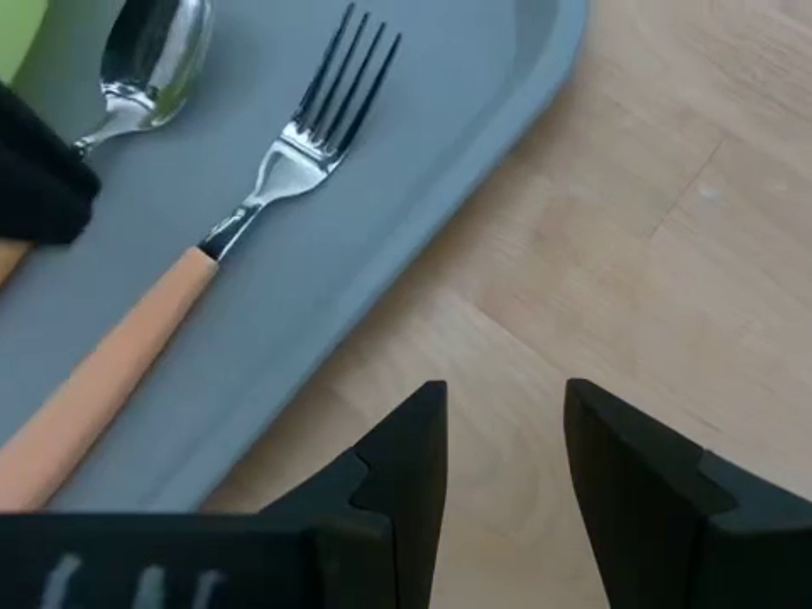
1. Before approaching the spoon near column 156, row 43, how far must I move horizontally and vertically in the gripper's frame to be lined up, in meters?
0.11 meters left, then 0.07 meters up
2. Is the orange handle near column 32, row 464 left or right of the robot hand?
left
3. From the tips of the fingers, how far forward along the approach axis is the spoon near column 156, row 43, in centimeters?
10 centimeters
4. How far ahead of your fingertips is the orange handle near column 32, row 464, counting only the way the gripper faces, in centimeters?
4 centimeters
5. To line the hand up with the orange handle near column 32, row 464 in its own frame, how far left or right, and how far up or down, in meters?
0.13 meters left, then 0.04 meters down
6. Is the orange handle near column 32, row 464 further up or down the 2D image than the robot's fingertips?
down
